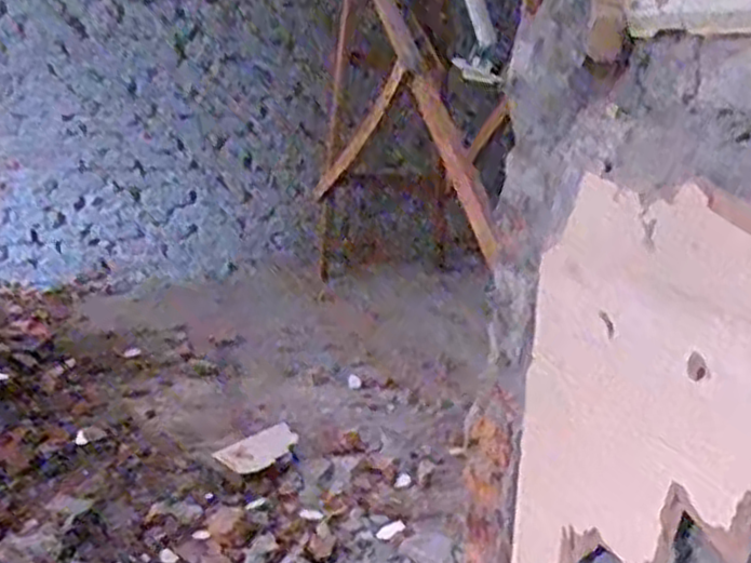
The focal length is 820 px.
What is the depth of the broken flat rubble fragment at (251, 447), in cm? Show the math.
Opposite edges: (226, 467), (297, 434)
Physical size ≈ 17.6 cm
Apparent size = √((297 − 226)² + (467 − 434)²) = 78 px
Distance from the camera = focal length × physical size / apparent size = 820 × 17.6 / 78 = 185.0 cm
